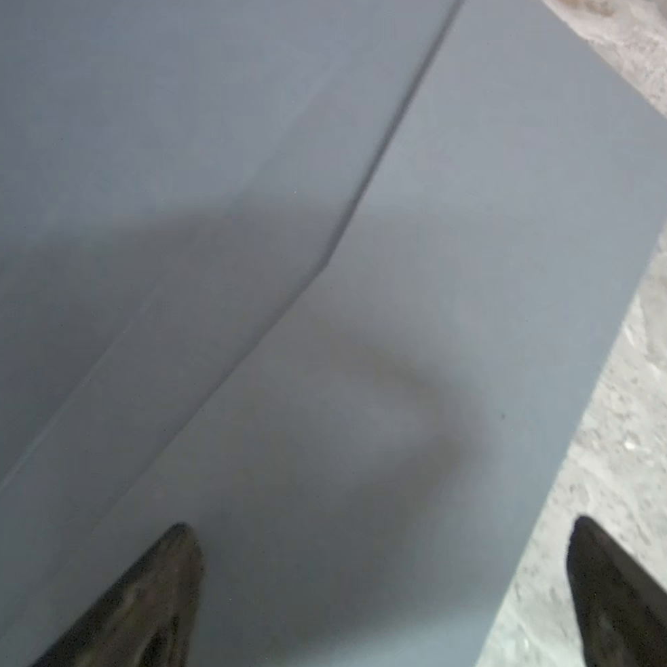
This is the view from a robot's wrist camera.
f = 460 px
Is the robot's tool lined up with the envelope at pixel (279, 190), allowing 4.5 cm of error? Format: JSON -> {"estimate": false}
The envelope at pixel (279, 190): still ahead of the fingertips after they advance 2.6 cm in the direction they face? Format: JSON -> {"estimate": true}
